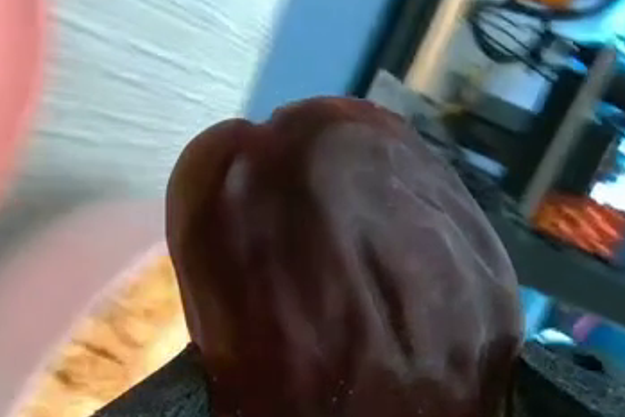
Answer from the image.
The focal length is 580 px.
In the camera picture, the vertical way to aim at the small dark-red wrinkled fruit @ (346, 278) is up.
The left/right gap between the gripper fingers and the small dark-red wrinkled fruit @ (346, 278) measures 0.004 m left.
